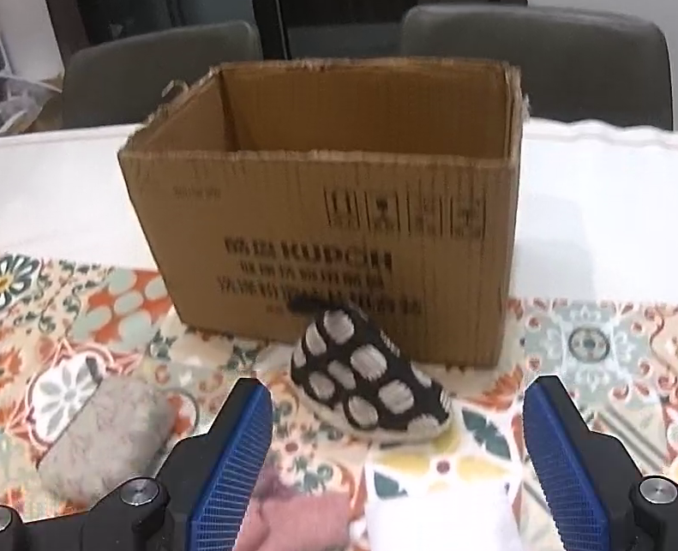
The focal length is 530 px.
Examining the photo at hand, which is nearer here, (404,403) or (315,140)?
(404,403)

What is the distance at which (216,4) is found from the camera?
1501 millimetres

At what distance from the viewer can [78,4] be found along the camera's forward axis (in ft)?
5.05

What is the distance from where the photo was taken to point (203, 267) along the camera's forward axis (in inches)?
13.06

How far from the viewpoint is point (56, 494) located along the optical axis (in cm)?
29.0

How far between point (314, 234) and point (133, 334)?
0.20 metres

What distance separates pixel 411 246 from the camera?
0.27 metres

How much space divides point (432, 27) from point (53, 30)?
5.126ft

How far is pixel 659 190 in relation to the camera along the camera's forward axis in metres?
0.44

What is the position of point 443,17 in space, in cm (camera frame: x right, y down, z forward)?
(12.8, -33.0, 61.0)

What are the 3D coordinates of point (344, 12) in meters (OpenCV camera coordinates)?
(0.002, -1.686, 3.107)

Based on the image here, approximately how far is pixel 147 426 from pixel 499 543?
8.33 inches

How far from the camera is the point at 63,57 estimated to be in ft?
5.26

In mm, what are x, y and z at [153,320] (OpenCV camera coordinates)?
(-149, 37, 406)

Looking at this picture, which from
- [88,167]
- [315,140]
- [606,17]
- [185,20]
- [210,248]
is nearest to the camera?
[210,248]

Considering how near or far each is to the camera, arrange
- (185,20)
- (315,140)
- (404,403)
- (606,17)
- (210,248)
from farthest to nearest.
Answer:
1. (185,20)
2. (606,17)
3. (315,140)
4. (210,248)
5. (404,403)

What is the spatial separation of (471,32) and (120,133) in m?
0.51

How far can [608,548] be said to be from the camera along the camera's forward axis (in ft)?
0.21

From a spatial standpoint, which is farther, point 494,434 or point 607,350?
point 607,350

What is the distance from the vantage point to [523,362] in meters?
0.33

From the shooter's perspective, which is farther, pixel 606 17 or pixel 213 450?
pixel 606 17

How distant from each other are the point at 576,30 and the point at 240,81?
44.5cm

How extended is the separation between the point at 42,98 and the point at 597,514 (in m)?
1.97
